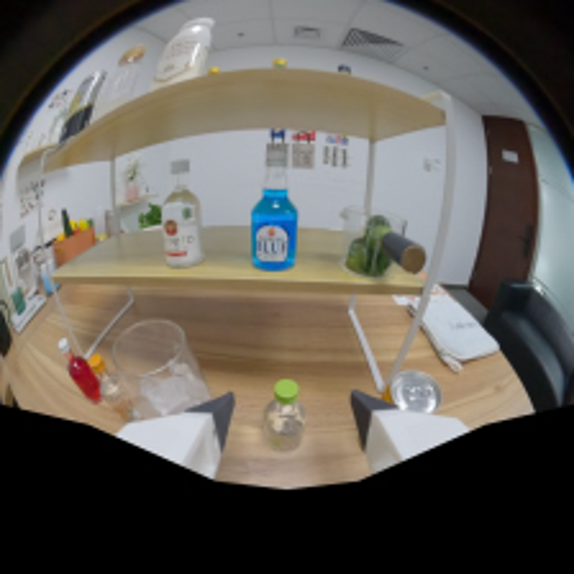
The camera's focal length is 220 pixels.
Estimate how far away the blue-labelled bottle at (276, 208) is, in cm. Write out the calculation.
Actual size ≈ 3.3 cm
Edge pixels: (254, 208), (295, 208)
Size in the image = 295 - 254 = 41 px
Distance = focal length × actual size / size in the image = 220 × 3.3 / 41 = 17.7 cm
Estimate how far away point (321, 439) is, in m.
0.20
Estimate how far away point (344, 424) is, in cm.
21.7
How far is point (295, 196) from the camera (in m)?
1.83
